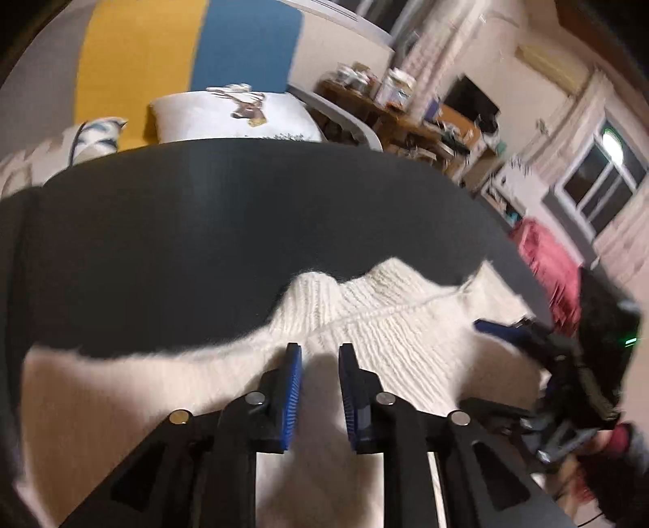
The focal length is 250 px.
Input: How much farther into the scene does point (x=368, y=76) lie than point (x=277, y=218)?
Output: 0.749 meters
Input: Under 0.052 meters from the camera, point (x=370, y=496)?
Output: no
Input: Between point (x=293, y=325) and point (x=368, y=76), how far is it?
Output: 1.436 meters
Input: What's the range from the camera to point (x=293, y=325)?
Output: 0.154 meters
Input: What's the distance from my viewpoint to point (x=435, y=219)?
Output: 0.376 meters
Input: What distance separates point (x=277, y=218) from point (x=435, y=219)?
Output: 0.277 meters
Input: Estimate the camera's range to point (x=112, y=356).
Output: 0.111 meters
